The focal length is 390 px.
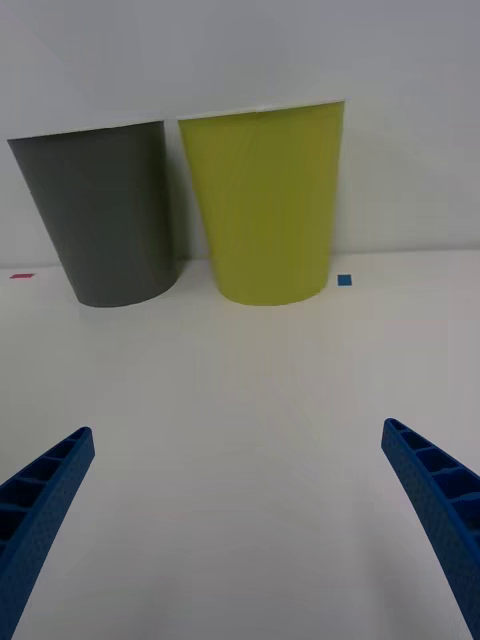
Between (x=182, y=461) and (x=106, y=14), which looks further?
(x=106, y=14)

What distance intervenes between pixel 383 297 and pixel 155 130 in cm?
35.4

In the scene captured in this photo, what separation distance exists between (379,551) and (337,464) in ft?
0.214

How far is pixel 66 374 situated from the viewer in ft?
1.370

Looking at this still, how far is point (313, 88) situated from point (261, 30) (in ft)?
0.320

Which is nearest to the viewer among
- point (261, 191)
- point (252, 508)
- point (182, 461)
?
point (252, 508)

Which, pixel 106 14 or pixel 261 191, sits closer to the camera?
pixel 261 191

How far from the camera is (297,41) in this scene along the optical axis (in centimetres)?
50.4

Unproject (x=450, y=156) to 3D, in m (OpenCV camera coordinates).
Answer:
(0.305, -0.237, 0.559)

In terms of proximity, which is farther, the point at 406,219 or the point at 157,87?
the point at 406,219

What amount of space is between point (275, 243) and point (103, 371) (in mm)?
241

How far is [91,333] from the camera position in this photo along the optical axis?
1.623 feet

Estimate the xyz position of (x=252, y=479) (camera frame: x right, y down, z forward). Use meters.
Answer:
(0.010, 0.113, 0.279)

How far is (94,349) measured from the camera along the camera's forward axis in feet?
1.505

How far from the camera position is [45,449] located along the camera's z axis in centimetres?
32.4

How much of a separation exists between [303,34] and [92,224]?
36.4cm

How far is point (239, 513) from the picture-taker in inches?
10.09

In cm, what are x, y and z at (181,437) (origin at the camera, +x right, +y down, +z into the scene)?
(-4.7, 9.6, 32.2)

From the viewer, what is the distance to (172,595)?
21.7 cm

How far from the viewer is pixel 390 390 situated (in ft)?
1.136

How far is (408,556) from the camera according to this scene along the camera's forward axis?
0.222 meters

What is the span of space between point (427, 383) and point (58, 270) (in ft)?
2.088

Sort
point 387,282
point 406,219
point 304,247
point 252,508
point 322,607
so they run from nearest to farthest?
point 322,607 → point 252,508 → point 304,247 → point 387,282 → point 406,219
